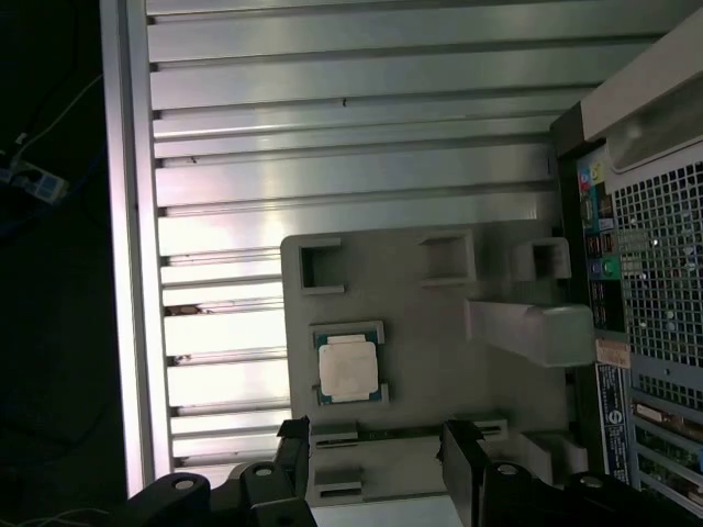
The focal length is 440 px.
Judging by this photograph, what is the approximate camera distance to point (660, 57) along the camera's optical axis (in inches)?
8.91

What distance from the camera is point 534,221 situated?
13.72 inches

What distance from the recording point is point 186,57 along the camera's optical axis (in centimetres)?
35.2

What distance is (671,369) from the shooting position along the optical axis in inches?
10.08

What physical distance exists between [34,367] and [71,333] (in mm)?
130

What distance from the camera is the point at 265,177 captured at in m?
0.349

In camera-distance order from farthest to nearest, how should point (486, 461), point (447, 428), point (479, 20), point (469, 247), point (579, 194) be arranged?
point (479, 20) → point (579, 194) → point (469, 247) → point (447, 428) → point (486, 461)

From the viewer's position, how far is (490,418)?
1.066 ft

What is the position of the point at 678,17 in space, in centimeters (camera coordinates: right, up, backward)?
(27.2, 21.0, -35.9)

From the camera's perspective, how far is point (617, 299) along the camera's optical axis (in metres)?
0.302

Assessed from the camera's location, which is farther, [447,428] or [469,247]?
[469,247]

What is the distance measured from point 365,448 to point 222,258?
0.187 m

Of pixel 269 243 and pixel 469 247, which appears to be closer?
pixel 469 247

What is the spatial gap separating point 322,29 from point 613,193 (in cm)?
25.8

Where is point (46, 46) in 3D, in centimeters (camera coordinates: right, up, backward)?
(-83.1, 60.6, -117.1)

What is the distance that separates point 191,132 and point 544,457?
365 mm

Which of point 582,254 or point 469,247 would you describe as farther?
point 582,254

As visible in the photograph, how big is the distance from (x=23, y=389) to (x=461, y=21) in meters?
1.321

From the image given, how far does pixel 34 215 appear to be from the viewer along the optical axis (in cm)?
111.8

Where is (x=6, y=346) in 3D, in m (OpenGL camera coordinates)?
(-0.899, -0.202, -1.118)

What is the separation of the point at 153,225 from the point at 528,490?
0.326m

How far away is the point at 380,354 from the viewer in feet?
1.114

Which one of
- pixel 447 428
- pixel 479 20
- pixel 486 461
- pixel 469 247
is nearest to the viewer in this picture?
pixel 486 461
